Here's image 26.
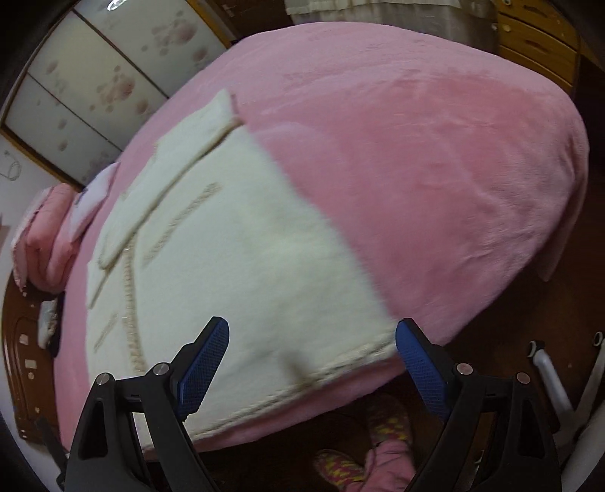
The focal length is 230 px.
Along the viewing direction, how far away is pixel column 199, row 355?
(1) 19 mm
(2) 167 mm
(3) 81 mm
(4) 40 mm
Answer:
3
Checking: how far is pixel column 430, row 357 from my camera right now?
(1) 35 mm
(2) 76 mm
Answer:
2
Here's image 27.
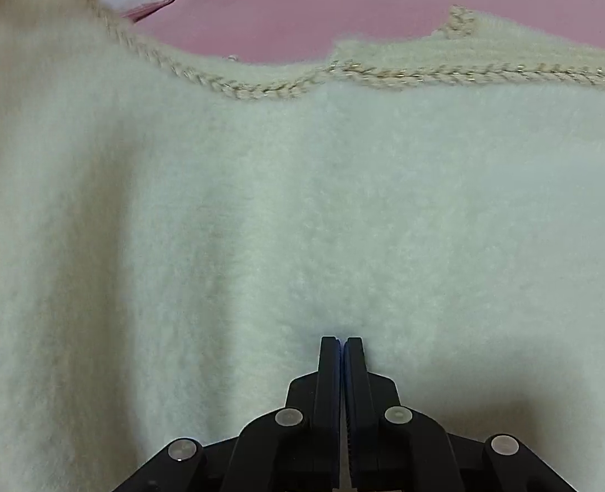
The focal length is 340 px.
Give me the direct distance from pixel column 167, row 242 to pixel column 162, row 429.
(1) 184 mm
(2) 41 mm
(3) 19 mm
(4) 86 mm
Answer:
4
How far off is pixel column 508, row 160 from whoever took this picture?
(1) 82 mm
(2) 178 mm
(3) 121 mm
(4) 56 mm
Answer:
3
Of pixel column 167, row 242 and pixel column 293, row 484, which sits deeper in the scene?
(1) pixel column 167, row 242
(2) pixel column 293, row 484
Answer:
1
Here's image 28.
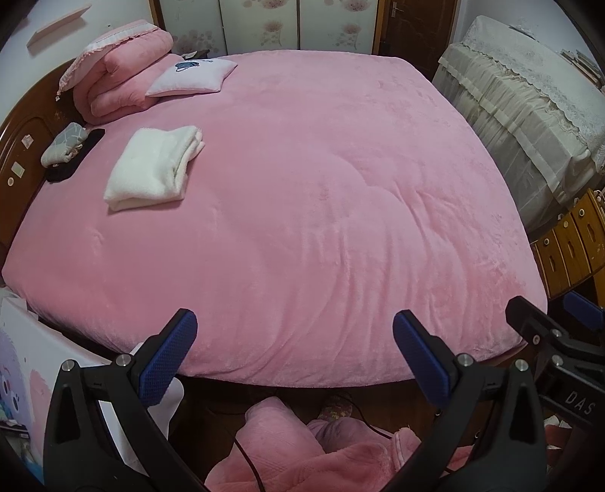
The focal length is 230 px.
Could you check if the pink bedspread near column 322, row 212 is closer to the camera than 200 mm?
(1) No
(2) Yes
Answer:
1
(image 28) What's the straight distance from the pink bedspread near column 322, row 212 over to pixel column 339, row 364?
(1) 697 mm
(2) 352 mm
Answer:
2
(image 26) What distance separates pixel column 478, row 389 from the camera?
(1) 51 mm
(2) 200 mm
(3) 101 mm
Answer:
1
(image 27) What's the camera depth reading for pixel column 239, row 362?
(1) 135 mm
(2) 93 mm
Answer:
1
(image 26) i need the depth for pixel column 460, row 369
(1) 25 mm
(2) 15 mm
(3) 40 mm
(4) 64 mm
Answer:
4
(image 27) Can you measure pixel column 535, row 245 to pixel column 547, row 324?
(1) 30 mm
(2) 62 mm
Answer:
1
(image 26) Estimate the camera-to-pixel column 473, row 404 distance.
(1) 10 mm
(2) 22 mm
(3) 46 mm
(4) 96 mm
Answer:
3
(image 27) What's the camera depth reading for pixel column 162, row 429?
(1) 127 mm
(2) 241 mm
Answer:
1
